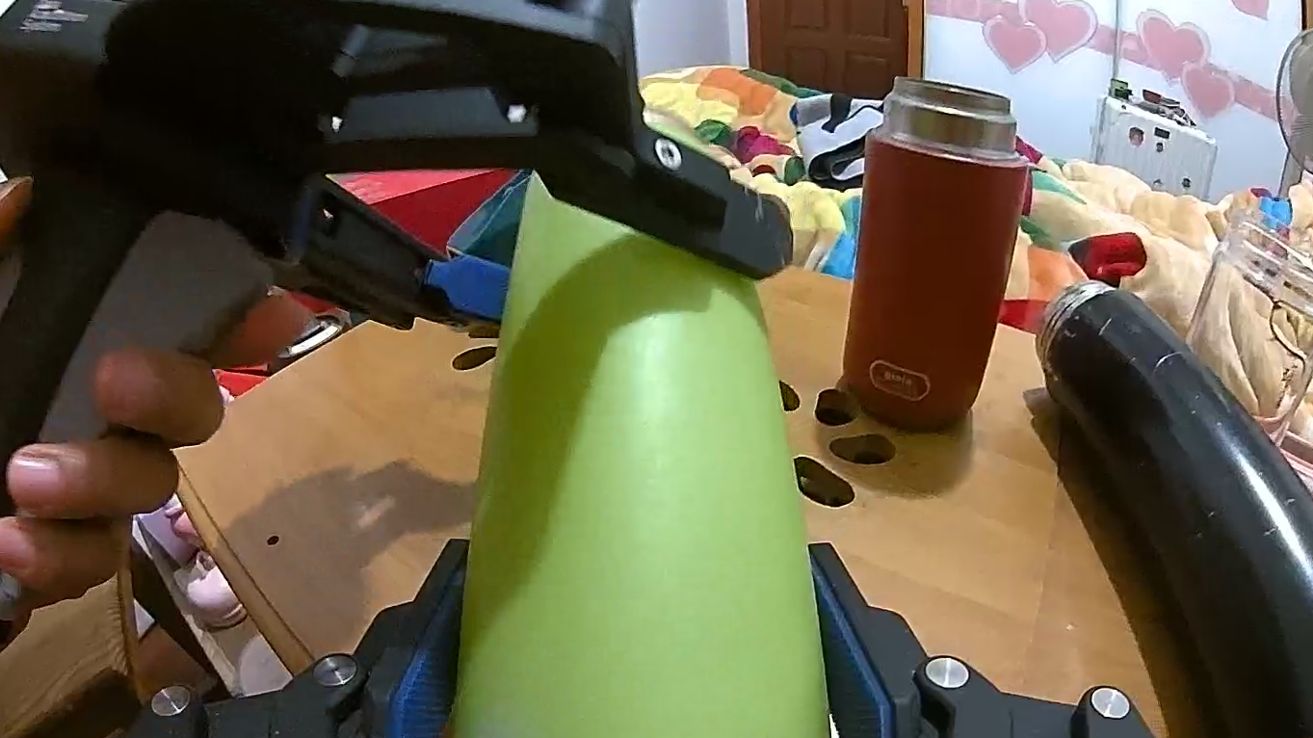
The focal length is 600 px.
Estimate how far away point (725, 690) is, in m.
0.07
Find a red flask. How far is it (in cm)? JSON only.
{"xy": [932, 261], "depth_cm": 17.5}
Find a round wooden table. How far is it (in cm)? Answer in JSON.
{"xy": [967, 566], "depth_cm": 15.9}
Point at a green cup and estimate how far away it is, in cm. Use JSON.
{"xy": [647, 537], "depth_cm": 8.5}
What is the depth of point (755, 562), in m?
0.09
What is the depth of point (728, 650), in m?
0.08
